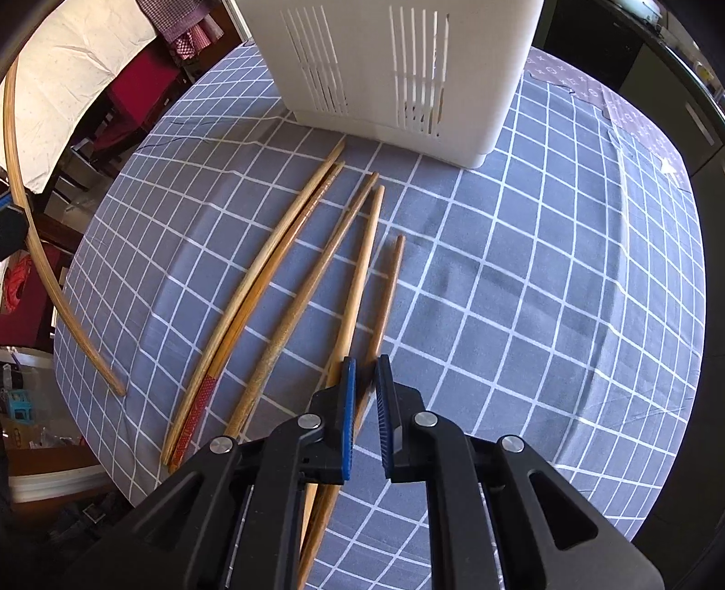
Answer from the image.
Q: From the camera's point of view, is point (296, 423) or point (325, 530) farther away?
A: Point (325, 530).
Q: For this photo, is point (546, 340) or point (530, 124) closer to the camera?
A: Point (546, 340).
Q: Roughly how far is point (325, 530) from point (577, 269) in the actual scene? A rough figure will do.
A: 20 cm.
